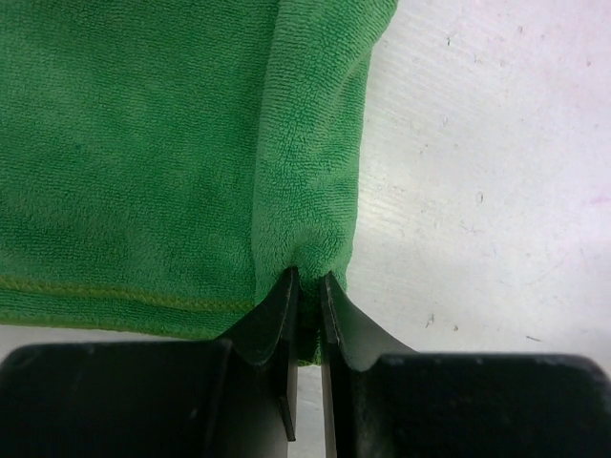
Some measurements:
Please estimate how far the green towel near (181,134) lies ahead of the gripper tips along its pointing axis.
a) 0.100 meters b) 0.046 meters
b
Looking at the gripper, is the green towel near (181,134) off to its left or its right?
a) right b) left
b
